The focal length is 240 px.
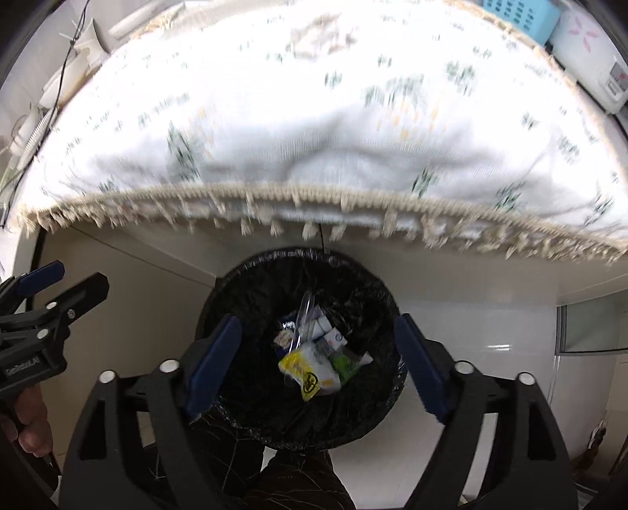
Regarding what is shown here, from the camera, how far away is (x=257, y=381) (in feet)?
1.203

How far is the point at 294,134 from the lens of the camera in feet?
0.353

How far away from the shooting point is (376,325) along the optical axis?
12.90 inches

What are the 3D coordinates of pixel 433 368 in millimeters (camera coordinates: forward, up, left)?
(73, -40, -40)

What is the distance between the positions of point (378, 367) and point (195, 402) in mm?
315

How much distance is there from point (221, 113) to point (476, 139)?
0.455ft

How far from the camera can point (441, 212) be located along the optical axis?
0.459 feet

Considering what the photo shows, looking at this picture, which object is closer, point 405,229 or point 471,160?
point 471,160

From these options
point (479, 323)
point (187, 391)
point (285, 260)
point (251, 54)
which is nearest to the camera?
point (187, 391)

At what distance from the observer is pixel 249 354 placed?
1.275 feet

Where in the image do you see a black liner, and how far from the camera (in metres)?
[251,283], 0.345 metres

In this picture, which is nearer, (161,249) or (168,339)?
(161,249)

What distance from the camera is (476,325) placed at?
84.1cm

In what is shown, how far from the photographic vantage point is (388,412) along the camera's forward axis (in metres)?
0.252

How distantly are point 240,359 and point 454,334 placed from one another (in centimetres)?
84.7

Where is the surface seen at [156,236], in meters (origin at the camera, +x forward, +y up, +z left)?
(0.421, 0.040, 0.340)

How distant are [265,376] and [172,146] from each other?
0.399 m

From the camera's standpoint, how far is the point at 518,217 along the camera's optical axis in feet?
0.409
